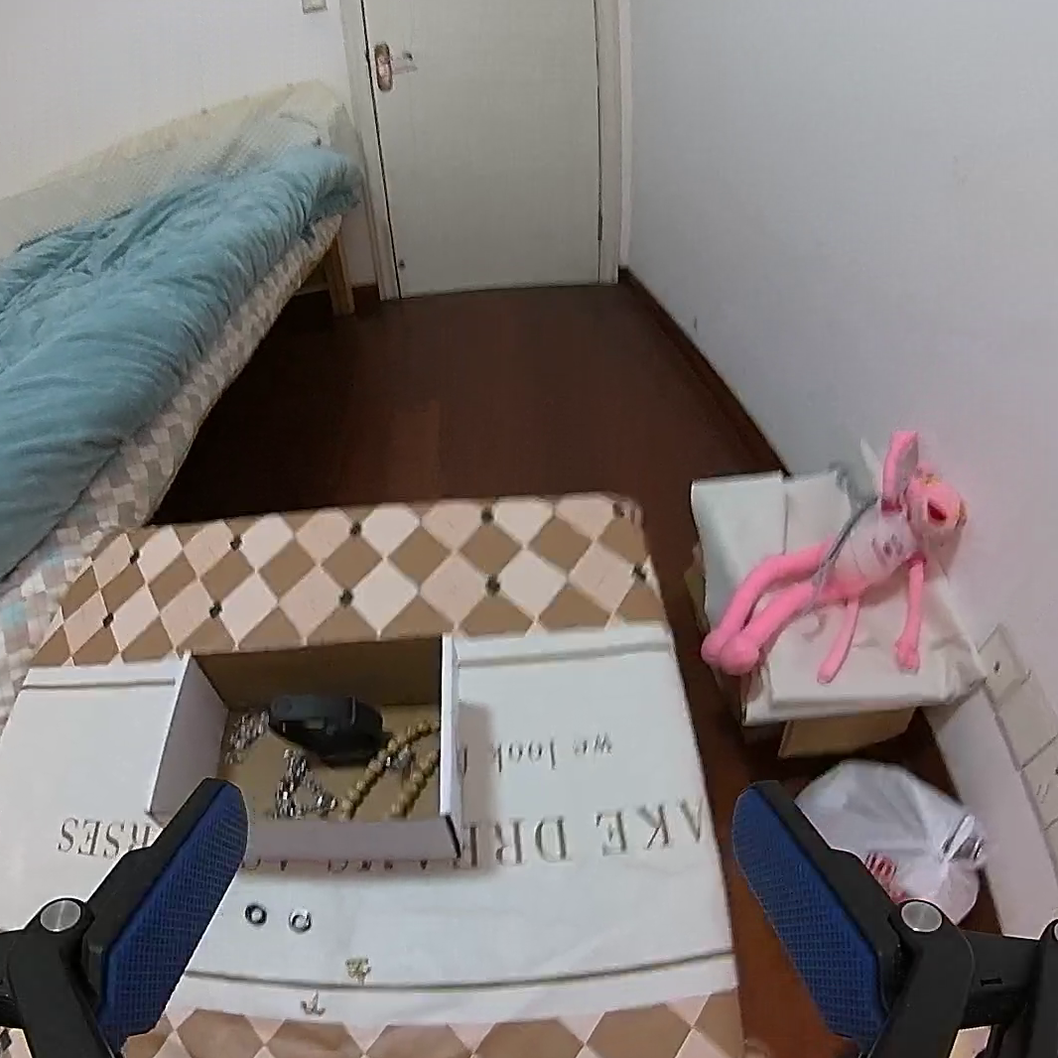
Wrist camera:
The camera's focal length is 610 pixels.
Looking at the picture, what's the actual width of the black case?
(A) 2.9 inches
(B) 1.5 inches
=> (A) 2.9 inches
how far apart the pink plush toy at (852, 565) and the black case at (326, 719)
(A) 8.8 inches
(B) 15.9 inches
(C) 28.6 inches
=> (C) 28.6 inches
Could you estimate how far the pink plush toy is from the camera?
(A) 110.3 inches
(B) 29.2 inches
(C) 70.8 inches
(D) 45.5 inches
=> (B) 29.2 inches
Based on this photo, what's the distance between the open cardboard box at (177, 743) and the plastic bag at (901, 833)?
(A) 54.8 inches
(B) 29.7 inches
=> (B) 29.7 inches
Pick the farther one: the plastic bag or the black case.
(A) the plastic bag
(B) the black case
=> (A) the plastic bag
